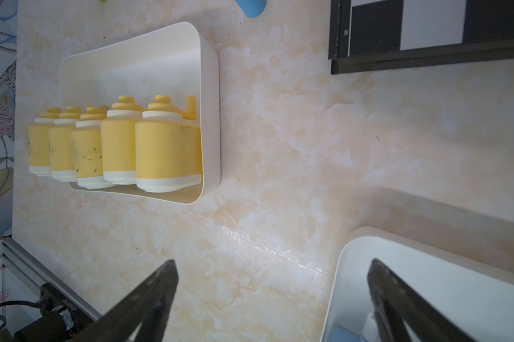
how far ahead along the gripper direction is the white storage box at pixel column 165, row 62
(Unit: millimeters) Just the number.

240

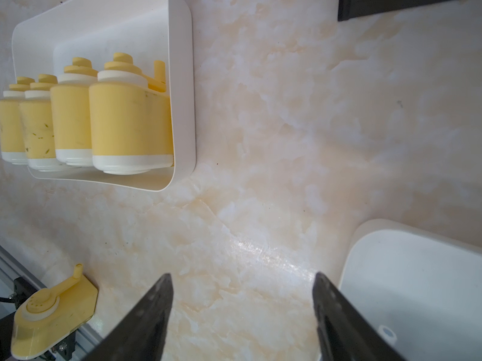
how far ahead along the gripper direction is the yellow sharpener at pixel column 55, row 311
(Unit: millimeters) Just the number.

98

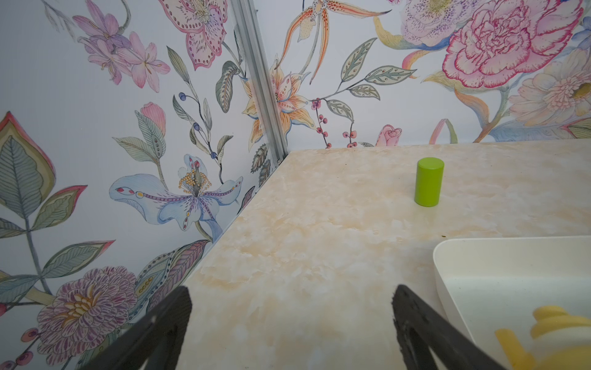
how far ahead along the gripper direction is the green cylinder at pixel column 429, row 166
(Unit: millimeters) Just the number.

178

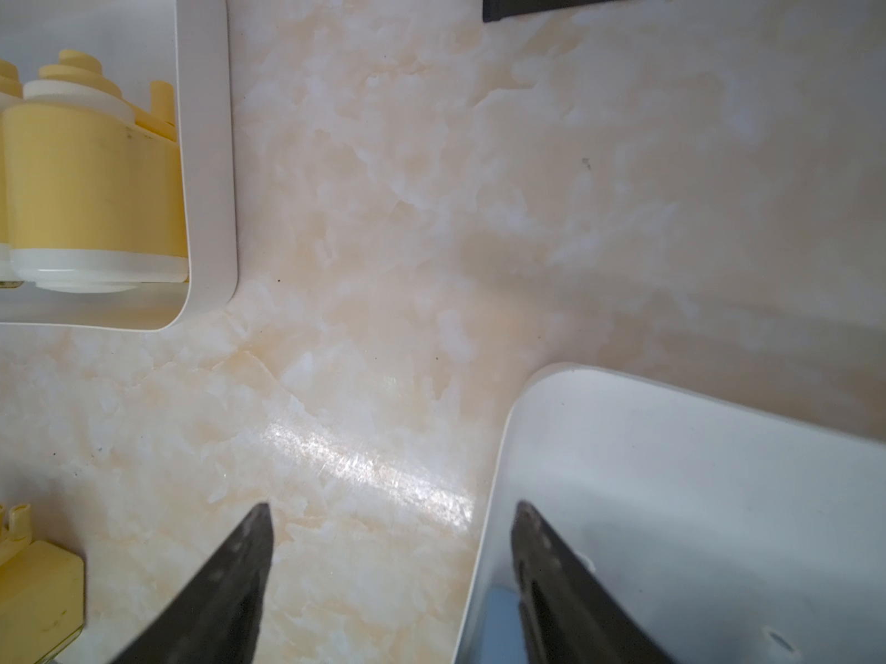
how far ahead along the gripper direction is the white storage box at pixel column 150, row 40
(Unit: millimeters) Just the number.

201

